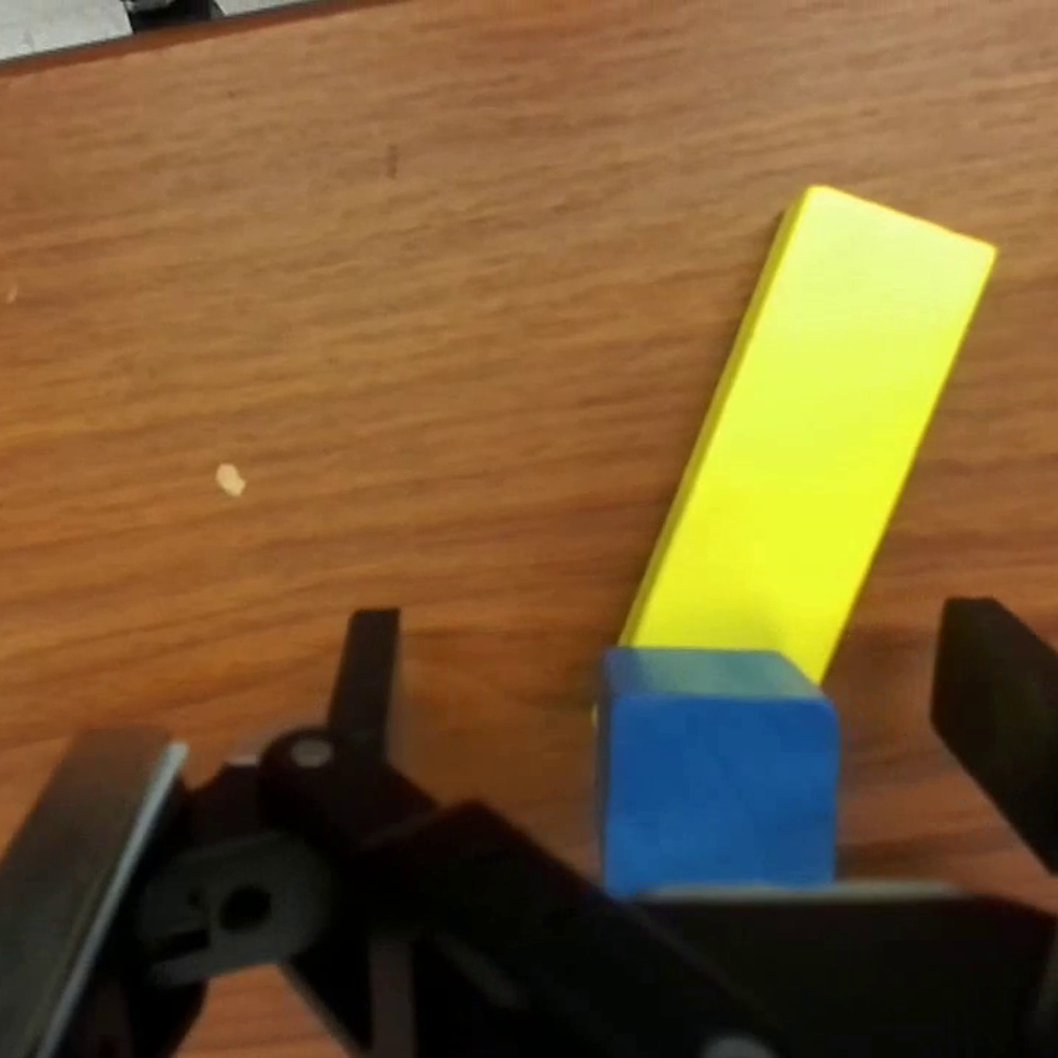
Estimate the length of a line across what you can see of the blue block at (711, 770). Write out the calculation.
Actual span ≈ 3.2 cm
Endpoints: (598, 770), (838, 770)
Span in pixels = 838 - 598 = 240 px
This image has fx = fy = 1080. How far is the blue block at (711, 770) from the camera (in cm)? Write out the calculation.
Distance from the camera = focal length × actual span / span in pixels = 1080 × 3.2 / 240 = 14.4 cm
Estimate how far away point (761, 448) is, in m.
0.17
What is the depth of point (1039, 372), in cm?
18.1
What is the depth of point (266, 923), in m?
0.12
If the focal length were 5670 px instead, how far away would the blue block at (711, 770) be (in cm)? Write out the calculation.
Distance from the camera = focal length × actual span / span in pixels = 5670 × 3.2 / 240 = 75.6 cm
